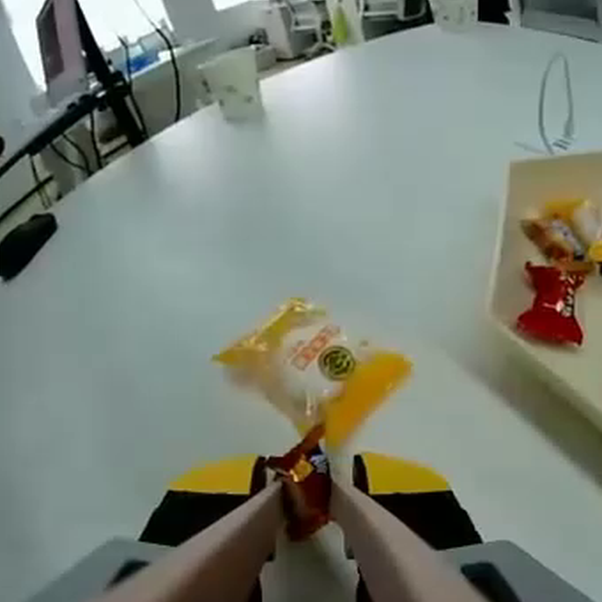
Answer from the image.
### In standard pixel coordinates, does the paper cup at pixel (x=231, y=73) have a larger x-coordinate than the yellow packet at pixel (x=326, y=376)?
no

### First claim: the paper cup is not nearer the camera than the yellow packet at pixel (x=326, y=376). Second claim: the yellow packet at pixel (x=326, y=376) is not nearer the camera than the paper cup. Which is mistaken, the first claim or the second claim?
the second claim

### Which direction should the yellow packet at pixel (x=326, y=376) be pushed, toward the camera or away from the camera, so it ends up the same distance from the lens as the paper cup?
away from the camera

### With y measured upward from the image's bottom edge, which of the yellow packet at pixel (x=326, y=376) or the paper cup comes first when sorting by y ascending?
the yellow packet

